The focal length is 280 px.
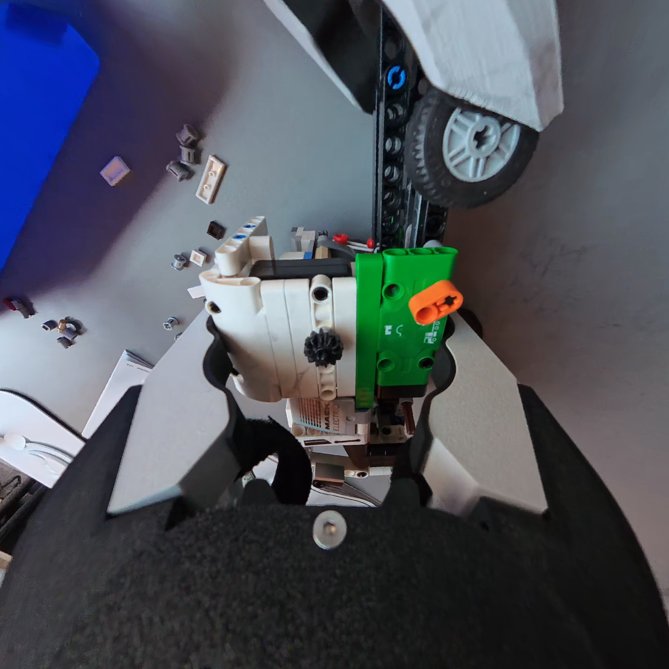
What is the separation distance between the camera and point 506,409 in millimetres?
78

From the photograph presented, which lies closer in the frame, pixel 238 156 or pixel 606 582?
pixel 606 582

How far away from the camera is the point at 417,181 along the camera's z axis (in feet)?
0.235

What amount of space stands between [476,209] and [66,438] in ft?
1.534

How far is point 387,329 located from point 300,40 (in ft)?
0.370

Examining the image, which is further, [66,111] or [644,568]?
[66,111]

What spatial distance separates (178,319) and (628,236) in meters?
0.283

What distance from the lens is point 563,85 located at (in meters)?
0.118

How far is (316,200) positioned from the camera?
0.156 meters

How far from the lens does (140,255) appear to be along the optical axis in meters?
0.188

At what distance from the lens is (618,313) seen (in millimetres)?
169

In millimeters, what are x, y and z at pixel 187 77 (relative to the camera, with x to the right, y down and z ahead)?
(-69, -121, 133)

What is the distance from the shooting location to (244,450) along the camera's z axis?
74 millimetres

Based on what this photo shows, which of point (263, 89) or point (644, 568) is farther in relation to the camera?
point (263, 89)

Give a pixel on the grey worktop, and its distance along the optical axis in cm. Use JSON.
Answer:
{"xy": [297, 145], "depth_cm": 14.2}

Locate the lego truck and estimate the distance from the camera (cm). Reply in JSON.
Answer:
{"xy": [325, 325], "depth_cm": 9.9}

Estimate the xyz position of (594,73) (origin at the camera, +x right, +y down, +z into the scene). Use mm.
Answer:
(107, -107, 115)

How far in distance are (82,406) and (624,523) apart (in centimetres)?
40.1

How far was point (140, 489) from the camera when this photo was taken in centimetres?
5.9
